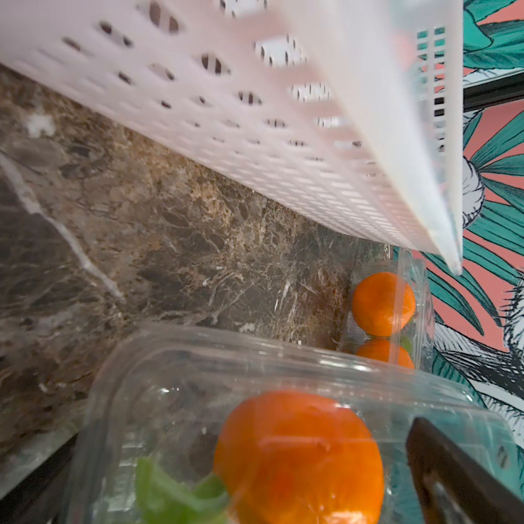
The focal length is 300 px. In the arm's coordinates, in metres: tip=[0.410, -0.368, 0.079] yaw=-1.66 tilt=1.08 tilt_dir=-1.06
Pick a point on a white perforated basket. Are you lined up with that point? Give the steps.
White perforated basket: at (201, 72)
Where the gripper would land if lowered vertically: (142, 397)
Gap right in the image ≈ -0.035 m, after correcting for the viewing angle (in raw pixels, the point is right of the landing spot)
Gap up in the image ≈ 0.087 m
Image right, in the arm's axes = (cos(yaw), sin(yaw)) = (cos(-1.66), sin(-1.66)) = (-0.089, -0.996)
Image up, in the arm's axes = (-sin(yaw), cos(yaw)) = (0.996, -0.089)
Move = gap right · image right + gap up · image up = -0.035 · (-0.089, -0.996) + 0.087 · (0.996, -0.089) = (0.090, 0.027) m
Target = tip + move = (0.410, -0.368) + (0.090, 0.027) = (0.500, -0.341) m
Length of the move = √(0.090² + 0.027²) = 0.094 m
Lined up (within 0.02 m)? 0.094 ≥ 0.02, so no
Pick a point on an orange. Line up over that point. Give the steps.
Orange: at (372, 303)
Where the gripper would land if lowered vertically: (142, 397)
Gap right in the image ≈ 0.246 m
Gap up in the image ≈ 0.022 m
Image right, in the arm's axes = (cos(yaw), sin(yaw)) = (cos(-1.66), sin(-1.66)) = (-0.089, -0.996)
Image up, in the arm's axes = (-sin(yaw), cos(yaw)) = (0.996, -0.089)
Move = gap right · image right + gap up · image up = 0.246 · (-0.089, -0.996) + 0.022 · (0.996, -0.089) = (0.000, -0.247) m
Target = tip + move = (0.410, -0.368) + (0.000, -0.247) = (0.410, -0.615) m
Length of the move = √(0.000² + (-0.247)²) = 0.247 m
Lined up before moving (within 0.02 m)? 0.247 ≥ 0.02, so no
